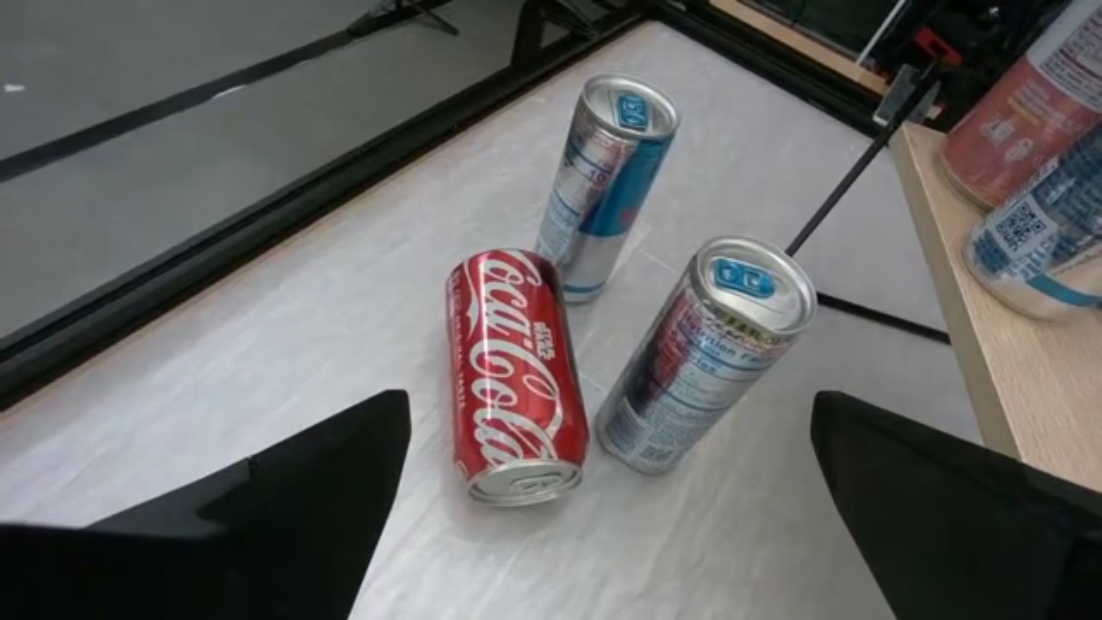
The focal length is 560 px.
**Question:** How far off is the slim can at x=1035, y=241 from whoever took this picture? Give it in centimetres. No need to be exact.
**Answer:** 21 centimetres

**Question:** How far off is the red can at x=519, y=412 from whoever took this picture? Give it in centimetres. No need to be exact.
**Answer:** 24 centimetres

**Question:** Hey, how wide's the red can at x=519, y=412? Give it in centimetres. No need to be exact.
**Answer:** 6 centimetres

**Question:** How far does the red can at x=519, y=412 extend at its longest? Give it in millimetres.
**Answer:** 125 millimetres

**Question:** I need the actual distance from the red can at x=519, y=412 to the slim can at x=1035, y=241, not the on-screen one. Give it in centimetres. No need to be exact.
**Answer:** 21 centimetres

